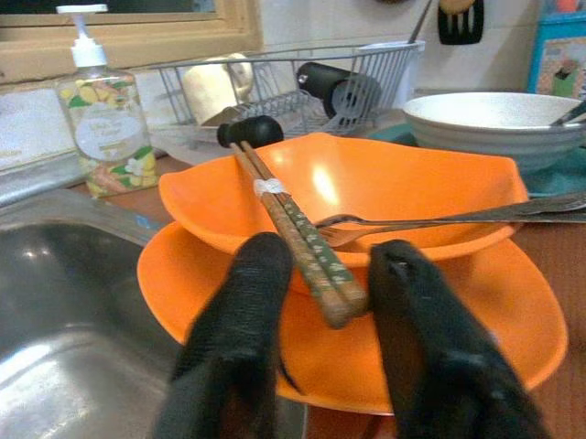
Query: what is distance of the bound wooden chopsticks at (295, 230) to the camera
Result: It's about 0.149 meters away.
Query: Distance of the point at (89, 133) relative to the bound wooden chopsticks at (295, 230)?
Result: Straight line: 0.318 meters.
Query: Which is closer to where the photo was taken from, the point at (149, 61) or the orange bowl at (365, 192)?
Result: The orange bowl at (365, 192), it seems.
